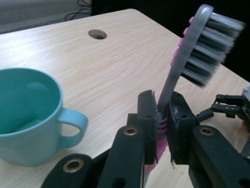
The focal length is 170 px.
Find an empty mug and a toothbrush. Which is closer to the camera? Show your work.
Empty mug: pixel (17, 113), depth ~ 22.4 cm
Toothbrush: pixel (201, 43), depth ~ 8.0 cm
Comparison: 8.0 < 22.4
Closer to the camera: toothbrush
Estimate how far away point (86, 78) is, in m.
0.339
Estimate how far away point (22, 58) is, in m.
0.325
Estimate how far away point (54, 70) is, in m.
0.330
